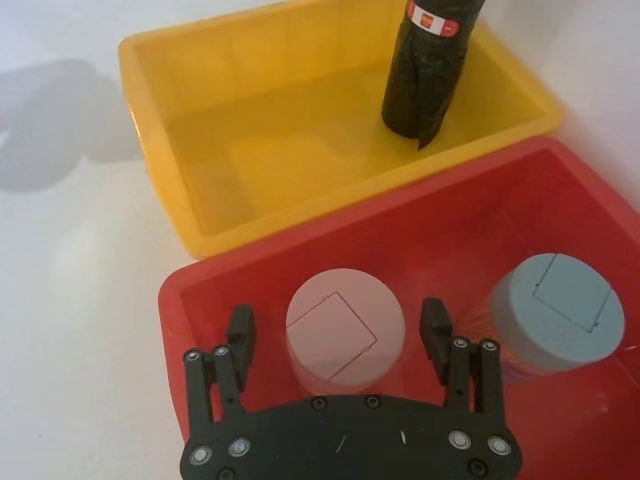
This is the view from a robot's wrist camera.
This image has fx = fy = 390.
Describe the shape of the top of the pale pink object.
The top of the pale pink object is round.
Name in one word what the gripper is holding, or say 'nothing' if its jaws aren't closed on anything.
Nothing
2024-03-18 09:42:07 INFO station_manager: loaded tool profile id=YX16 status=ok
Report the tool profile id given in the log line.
The tool profile id is YX16.
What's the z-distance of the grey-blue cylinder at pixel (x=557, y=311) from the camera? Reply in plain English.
Roughly 6.4 inches from the viewpoint.
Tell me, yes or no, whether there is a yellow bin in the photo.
Yes, there's a yellow bin.
